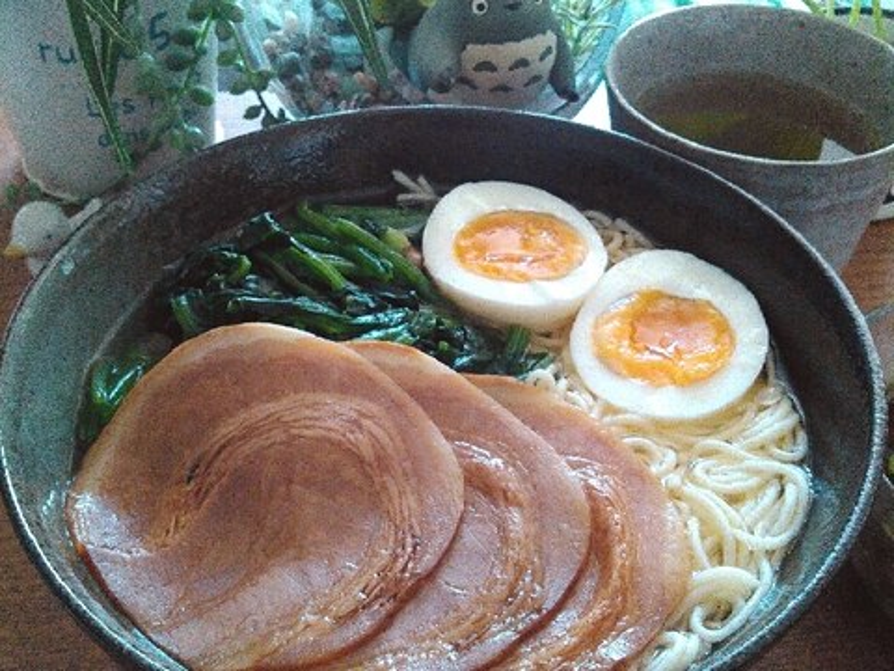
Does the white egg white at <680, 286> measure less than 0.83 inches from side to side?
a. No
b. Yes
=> a.
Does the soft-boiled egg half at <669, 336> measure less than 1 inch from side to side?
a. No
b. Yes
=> a.
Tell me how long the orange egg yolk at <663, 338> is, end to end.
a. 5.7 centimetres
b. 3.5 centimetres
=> b.
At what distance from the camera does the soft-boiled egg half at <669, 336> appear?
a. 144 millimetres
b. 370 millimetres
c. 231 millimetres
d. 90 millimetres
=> b.
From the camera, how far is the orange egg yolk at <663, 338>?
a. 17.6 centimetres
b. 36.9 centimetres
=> b.
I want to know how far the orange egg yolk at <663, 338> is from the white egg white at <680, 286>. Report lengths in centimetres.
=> 1.7 centimetres
